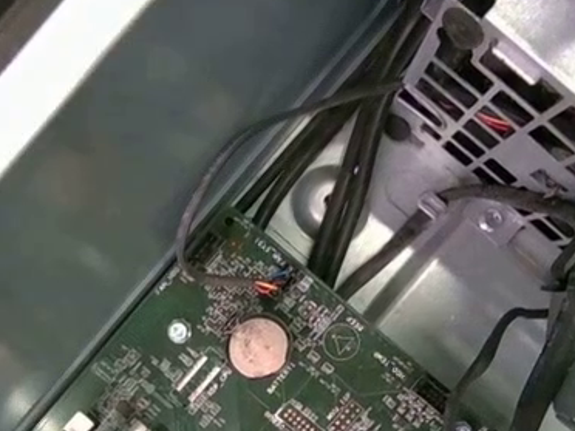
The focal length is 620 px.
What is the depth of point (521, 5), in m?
0.127
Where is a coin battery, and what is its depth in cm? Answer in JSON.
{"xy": [260, 348], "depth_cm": 20.2}
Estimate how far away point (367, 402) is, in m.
0.209
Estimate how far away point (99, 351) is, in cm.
21.0
